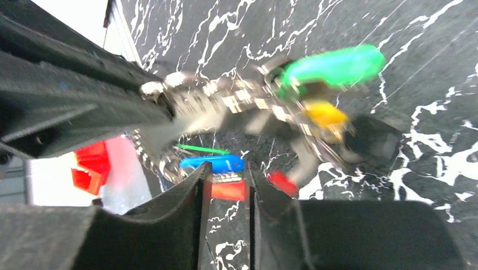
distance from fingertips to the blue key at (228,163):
5 mm.
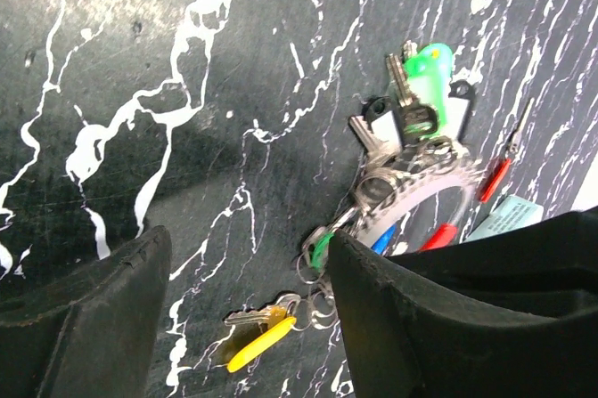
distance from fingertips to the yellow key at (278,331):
98 mm.
